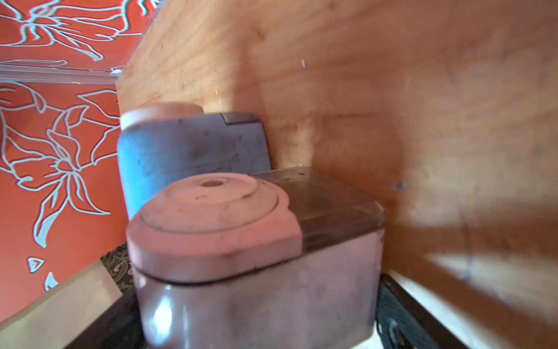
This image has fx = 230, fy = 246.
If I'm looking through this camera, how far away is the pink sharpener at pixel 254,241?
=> Looks like 6.4 cm.
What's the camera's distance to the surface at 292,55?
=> Roughly 12.4 cm.
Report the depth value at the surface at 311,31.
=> Roughly 11.2 cm from the viewpoint.
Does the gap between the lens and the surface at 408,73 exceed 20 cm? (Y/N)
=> N
